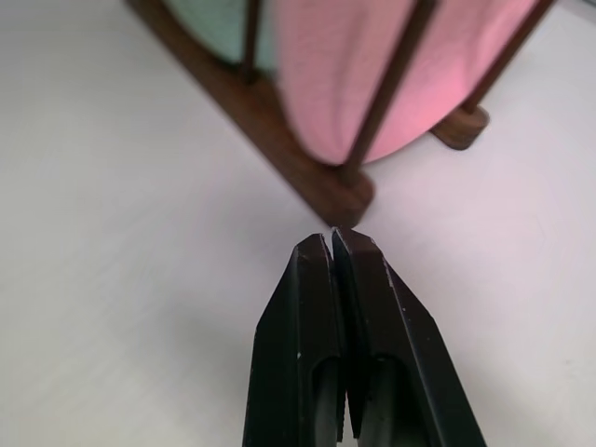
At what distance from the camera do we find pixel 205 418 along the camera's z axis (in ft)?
0.396

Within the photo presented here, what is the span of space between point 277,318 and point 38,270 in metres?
0.119

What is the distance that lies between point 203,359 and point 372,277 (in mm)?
85

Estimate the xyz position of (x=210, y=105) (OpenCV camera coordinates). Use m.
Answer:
(-0.045, -0.065, 0.202)

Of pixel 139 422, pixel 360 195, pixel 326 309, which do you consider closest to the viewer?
pixel 326 309

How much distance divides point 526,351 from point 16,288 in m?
0.203

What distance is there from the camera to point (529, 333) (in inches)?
6.17

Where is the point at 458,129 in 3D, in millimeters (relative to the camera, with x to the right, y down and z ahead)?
(93, -52, 204)

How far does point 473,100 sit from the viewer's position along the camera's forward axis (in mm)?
201

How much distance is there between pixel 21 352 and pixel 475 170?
228mm

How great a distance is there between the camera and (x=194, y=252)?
153mm

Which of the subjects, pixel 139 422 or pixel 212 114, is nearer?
pixel 139 422

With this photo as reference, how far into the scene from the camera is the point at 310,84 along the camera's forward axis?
0.123 m

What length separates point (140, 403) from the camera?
121 millimetres

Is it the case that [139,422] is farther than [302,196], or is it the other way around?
[302,196]

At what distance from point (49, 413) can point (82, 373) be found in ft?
0.044

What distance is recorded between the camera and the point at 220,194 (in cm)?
17.3

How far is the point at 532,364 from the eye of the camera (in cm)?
14.9

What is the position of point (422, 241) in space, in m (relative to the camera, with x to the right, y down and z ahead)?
(0.061, 0.009, 0.174)

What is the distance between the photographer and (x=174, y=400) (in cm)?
12.2

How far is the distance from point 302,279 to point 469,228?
0.142 meters

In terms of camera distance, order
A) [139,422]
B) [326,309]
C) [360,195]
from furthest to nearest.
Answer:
1. [360,195]
2. [139,422]
3. [326,309]
